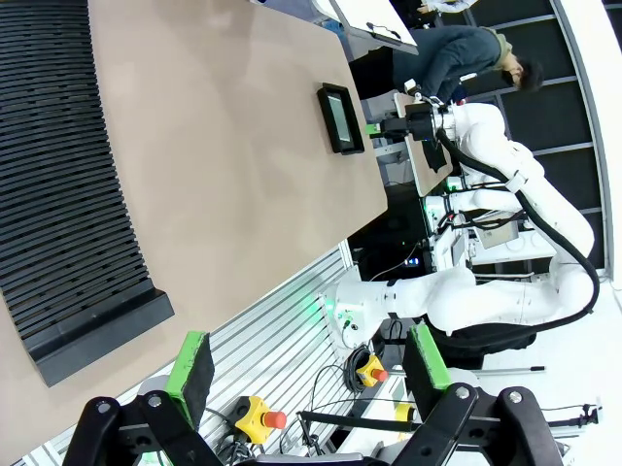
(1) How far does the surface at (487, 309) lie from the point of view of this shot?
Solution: 0.76 meters.
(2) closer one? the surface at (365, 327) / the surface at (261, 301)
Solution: The surface at (261, 301).
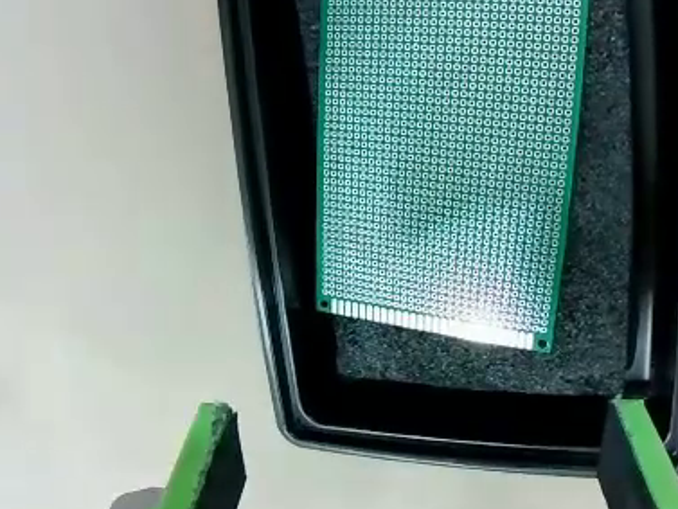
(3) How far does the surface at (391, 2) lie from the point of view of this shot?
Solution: 0.18 meters.
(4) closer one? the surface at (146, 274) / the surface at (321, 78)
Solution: The surface at (321, 78).
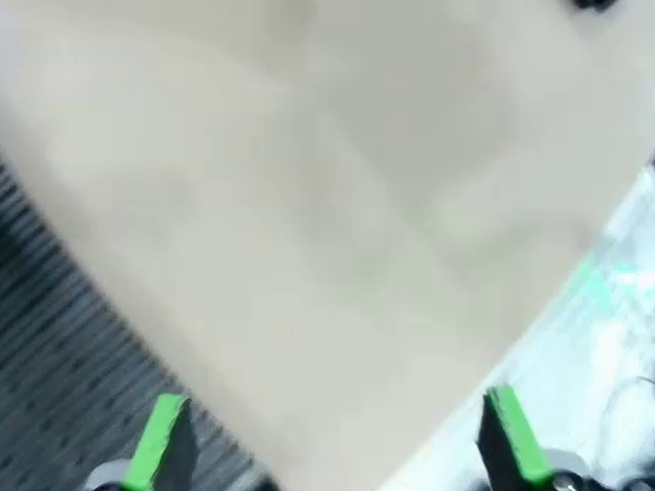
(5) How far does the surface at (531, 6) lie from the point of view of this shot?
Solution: 0.49 meters.
